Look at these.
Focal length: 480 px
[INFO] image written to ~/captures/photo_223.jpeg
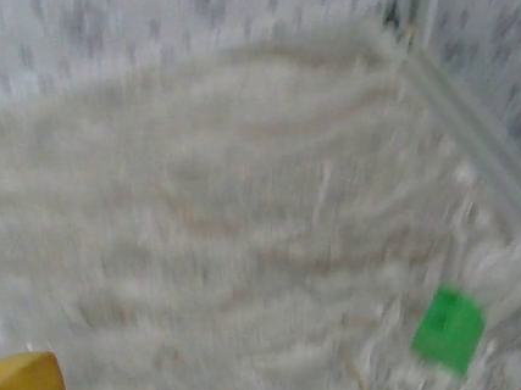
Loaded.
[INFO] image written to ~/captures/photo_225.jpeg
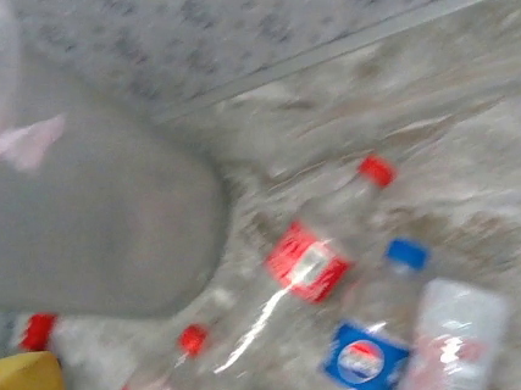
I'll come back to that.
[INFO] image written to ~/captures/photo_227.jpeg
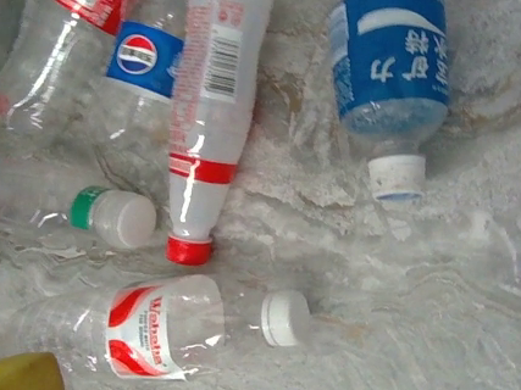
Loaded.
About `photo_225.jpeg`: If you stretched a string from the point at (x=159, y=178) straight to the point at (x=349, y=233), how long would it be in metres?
0.189

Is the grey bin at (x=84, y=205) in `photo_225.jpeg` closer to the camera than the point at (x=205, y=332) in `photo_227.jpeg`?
nope

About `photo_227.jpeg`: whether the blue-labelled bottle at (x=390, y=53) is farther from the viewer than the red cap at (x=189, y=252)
nope

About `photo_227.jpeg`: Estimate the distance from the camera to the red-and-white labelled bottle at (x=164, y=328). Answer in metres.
0.283

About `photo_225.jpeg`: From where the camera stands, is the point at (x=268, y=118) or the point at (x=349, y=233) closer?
point at (x=349, y=233)

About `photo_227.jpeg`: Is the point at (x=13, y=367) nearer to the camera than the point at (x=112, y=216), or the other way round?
point at (x=13, y=367)

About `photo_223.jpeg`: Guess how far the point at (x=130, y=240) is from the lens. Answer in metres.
0.324

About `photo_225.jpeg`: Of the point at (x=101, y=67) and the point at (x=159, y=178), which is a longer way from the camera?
point at (x=101, y=67)

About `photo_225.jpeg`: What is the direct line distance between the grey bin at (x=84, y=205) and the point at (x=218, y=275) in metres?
0.180

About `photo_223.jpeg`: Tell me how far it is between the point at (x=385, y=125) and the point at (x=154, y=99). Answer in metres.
0.194

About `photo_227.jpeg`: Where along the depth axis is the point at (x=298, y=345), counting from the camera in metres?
0.310

